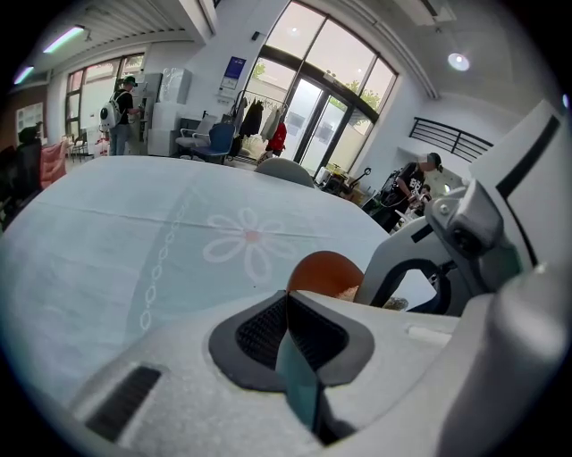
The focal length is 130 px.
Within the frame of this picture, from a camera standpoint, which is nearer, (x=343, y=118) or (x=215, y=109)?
(x=215, y=109)

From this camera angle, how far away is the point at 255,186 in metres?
0.37

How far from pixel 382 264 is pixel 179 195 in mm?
332

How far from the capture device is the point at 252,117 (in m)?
2.13

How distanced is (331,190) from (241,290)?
3.52 m

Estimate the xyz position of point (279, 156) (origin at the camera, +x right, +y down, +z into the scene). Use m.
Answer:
(-0.146, -1.538, 2.843)

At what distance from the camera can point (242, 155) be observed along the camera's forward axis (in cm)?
301.3

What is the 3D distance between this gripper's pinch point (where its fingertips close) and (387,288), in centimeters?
7.8

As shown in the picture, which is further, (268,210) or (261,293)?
(268,210)

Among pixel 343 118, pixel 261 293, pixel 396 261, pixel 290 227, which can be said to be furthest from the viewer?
pixel 343 118

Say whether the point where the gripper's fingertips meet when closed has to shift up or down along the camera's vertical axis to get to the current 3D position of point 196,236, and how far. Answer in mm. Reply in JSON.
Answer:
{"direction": "up", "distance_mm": 36}

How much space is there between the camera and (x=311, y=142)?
3.12m

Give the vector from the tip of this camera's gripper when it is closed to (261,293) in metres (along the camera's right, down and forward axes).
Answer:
(-0.037, 0.030, 0.042)

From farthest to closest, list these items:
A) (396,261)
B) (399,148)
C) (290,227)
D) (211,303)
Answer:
1. (399,148)
2. (290,227)
3. (211,303)
4. (396,261)

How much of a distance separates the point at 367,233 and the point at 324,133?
11.887 feet

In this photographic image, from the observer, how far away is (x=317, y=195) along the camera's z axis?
0.52 meters

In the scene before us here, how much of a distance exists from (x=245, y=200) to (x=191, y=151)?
1.96 meters

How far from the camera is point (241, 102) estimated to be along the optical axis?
200.1 centimetres

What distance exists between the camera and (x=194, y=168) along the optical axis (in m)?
0.33

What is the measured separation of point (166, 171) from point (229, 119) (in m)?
2.84

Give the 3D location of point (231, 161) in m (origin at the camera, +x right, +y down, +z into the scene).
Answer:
(-1.212, -1.437, 2.754)

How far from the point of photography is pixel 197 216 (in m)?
0.20

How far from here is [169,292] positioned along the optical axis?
4.21 inches

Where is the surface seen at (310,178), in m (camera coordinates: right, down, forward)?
(0.115, -0.218, 0.602)

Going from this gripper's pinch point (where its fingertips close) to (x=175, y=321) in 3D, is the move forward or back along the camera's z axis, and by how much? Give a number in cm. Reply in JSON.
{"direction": "back", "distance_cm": 2.0}

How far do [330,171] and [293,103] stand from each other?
1882 mm
